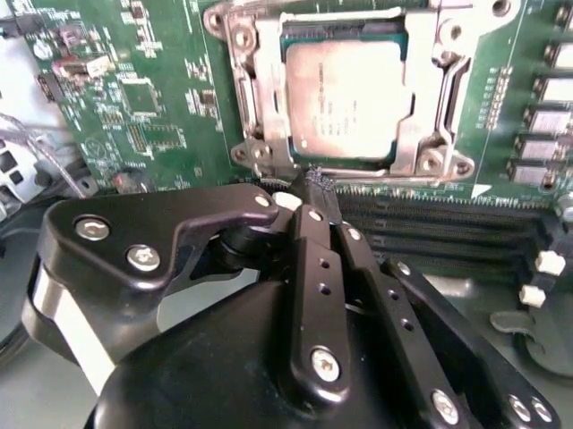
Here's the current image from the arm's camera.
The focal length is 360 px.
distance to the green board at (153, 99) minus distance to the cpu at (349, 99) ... 0.03m
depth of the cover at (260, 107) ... 0.14m
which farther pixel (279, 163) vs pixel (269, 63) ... Pixel (279, 163)
